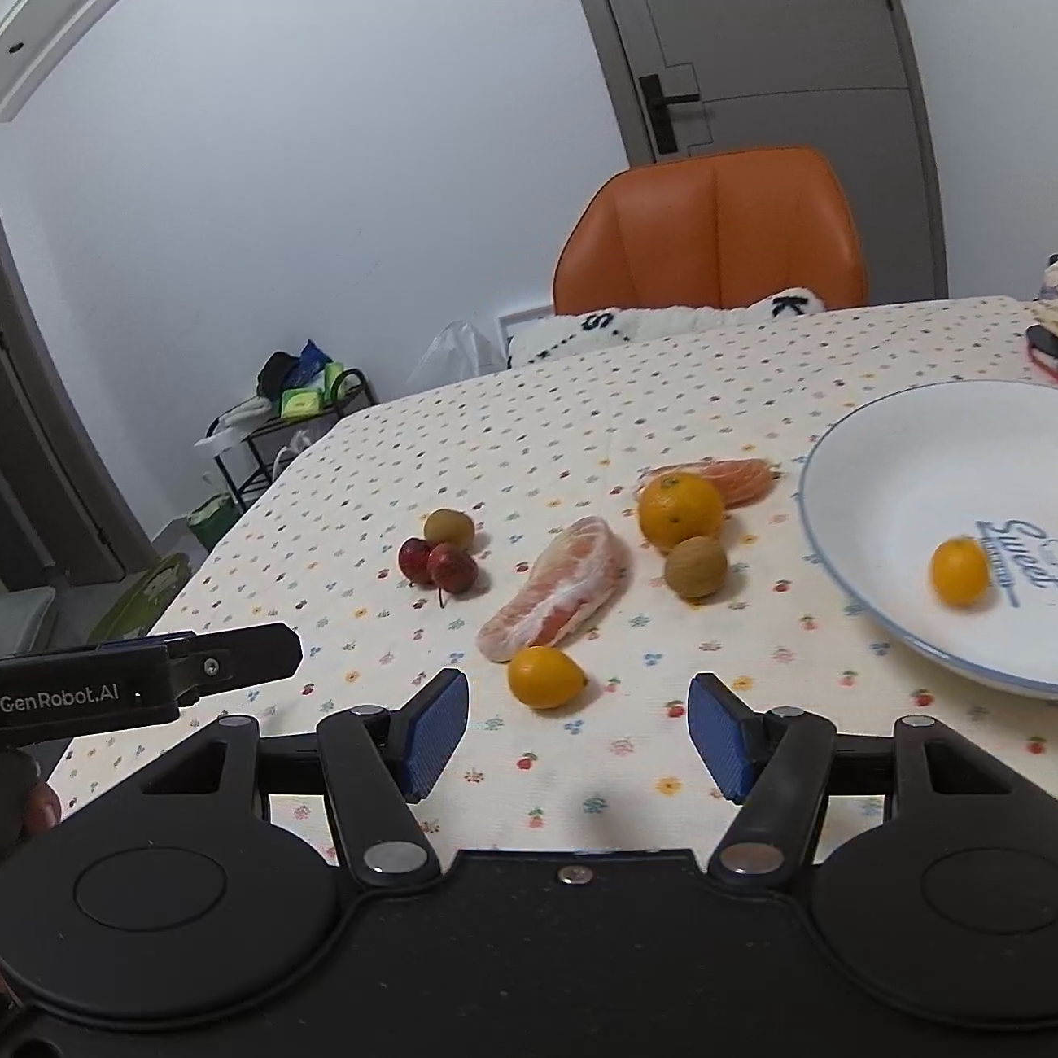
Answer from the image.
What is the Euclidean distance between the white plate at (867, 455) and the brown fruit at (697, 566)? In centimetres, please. Best guess: 10.1 cm.
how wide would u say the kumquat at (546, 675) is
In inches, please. My estimate is 1.1 in.
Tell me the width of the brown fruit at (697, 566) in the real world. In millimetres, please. My estimate is 28 mm.
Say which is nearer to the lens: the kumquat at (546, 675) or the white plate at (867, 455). I'd say the kumquat.
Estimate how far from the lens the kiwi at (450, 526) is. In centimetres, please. That's 32.5 cm.
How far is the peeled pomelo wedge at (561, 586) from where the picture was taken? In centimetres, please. I'd say 25.7 cm.
